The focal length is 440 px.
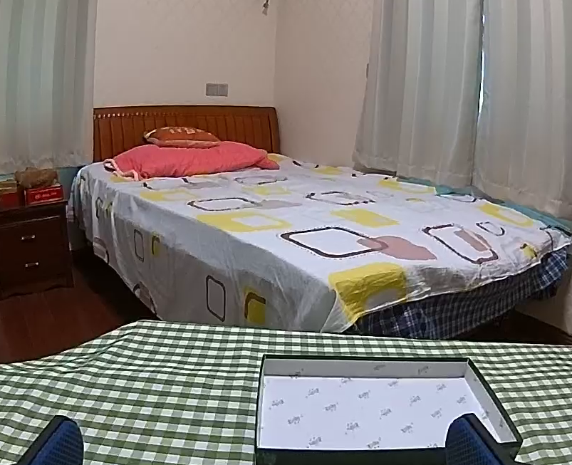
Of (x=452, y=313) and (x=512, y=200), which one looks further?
(x=512, y=200)

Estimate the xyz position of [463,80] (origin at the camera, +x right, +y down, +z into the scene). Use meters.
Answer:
(0.859, -0.766, 1.943)

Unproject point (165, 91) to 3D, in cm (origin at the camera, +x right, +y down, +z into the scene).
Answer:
(-77.4, -94.9, 273.3)

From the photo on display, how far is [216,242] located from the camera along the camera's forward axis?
1.15 m

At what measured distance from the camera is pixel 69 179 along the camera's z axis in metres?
2.37

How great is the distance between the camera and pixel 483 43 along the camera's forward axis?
189.3 centimetres

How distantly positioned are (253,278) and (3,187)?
1784mm

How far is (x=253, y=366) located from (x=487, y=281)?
0.85 m

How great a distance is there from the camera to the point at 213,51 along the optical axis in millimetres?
2887

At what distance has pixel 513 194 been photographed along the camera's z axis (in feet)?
6.04

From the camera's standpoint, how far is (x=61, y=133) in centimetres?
225.8

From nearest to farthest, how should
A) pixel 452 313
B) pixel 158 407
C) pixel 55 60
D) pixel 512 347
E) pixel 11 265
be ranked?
pixel 158 407, pixel 512 347, pixel 452 313, pixel 11 265, pixel 55 60

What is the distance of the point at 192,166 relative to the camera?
7.545ft

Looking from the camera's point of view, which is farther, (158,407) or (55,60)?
(55,60)

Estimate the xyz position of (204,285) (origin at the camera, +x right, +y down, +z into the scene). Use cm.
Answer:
(-22.4, 14.5, 119.4)

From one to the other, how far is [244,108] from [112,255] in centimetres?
162.0

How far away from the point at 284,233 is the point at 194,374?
22.52 inches

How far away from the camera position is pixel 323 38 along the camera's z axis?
9.208 feet

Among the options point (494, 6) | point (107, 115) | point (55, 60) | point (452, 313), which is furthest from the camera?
point (107, 115)

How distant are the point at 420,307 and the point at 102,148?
2.14m

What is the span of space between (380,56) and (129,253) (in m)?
1.70

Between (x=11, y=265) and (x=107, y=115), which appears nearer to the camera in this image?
(x=11, y=265)

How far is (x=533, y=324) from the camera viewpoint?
1842 mm
